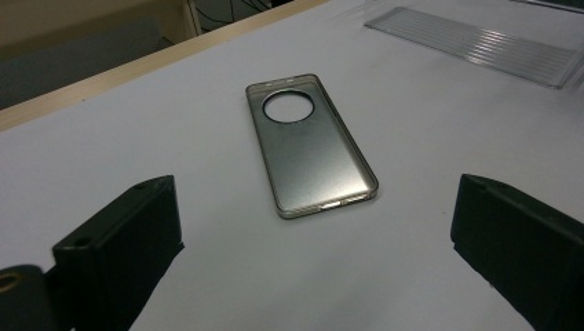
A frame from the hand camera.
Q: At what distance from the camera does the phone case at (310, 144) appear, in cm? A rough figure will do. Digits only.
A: 27
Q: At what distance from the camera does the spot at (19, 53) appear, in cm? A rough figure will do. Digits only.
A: 121
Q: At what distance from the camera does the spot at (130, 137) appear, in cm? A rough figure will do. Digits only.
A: 29
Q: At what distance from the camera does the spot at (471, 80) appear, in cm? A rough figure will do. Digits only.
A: 33
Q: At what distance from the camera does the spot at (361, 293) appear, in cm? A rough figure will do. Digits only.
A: 18
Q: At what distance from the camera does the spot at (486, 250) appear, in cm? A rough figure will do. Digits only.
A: 8
